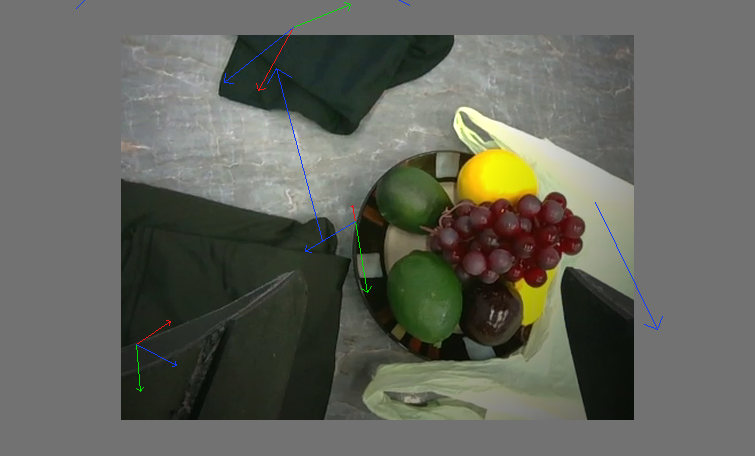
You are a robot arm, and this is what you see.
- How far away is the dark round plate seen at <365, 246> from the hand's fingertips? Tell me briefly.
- About 28.6 centimetres straight-line.
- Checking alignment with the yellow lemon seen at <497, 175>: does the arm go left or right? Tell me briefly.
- Going by the photo, right.
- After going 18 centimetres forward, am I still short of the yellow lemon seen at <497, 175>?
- yes
